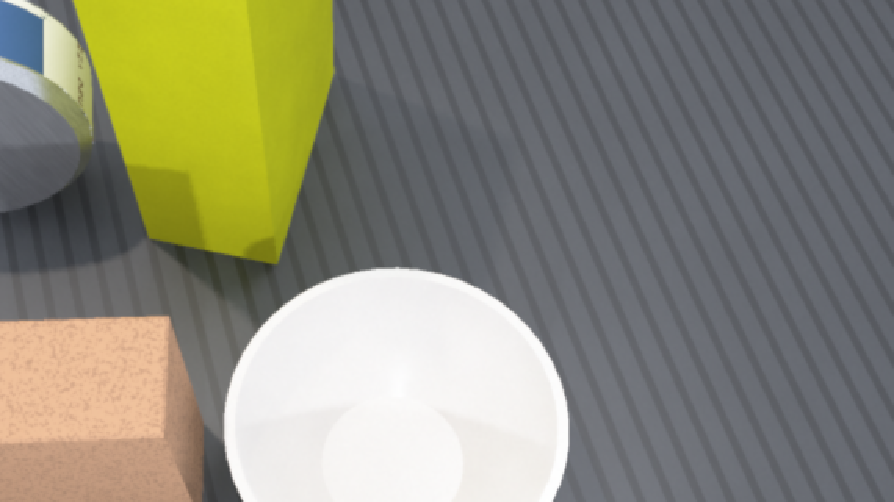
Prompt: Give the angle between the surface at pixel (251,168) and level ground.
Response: 90°

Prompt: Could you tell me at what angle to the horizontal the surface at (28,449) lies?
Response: 89°

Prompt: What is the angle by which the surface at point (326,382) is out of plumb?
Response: 42°

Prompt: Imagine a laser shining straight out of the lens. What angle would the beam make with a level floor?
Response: 59°

